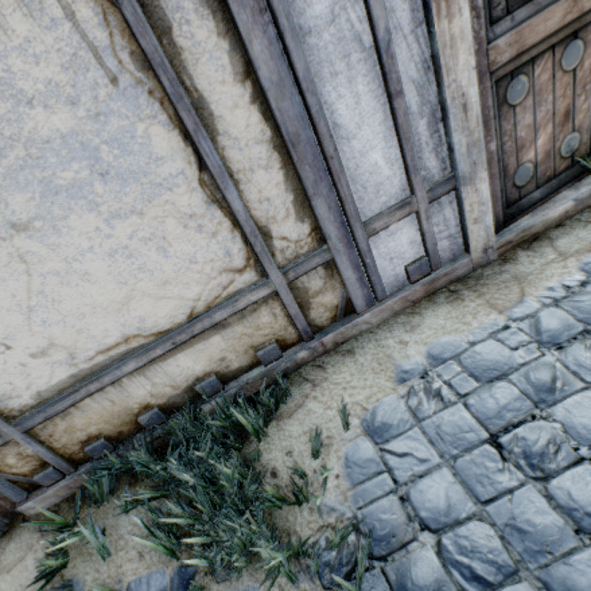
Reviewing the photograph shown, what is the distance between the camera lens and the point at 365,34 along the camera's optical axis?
77.9 inches

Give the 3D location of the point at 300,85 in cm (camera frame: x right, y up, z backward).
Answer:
(2, 92, -196)

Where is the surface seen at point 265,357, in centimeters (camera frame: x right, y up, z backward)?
(-19, -40, -269)

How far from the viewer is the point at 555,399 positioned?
2.09 metres

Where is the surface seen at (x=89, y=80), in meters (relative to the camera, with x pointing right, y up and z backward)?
(-0.82, 0.85, -1.70)

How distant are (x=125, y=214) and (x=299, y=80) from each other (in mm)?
992

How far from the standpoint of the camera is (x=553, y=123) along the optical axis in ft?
8.69

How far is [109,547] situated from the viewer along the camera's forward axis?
2344mm

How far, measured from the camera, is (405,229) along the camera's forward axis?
260 cm

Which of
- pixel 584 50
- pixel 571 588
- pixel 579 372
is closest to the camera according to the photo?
pixel 571 588

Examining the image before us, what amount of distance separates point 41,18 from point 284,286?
158cm

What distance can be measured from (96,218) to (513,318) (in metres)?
2.26

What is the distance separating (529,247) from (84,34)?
267 cm

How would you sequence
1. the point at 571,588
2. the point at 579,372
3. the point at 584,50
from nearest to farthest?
the point at 571,588, the point at 579,372, the point at 584,50

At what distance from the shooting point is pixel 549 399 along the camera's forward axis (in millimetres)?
2094

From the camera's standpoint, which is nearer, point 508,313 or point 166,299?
point 166,299

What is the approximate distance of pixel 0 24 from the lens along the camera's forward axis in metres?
1.53

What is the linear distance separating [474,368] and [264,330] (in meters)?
1.19

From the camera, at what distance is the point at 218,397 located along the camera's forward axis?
2716 mm

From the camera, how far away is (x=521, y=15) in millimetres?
2220

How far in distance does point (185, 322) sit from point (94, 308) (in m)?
0.48

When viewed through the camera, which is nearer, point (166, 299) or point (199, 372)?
point (166, 299)

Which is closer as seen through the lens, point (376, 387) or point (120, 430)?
point (376, 387)
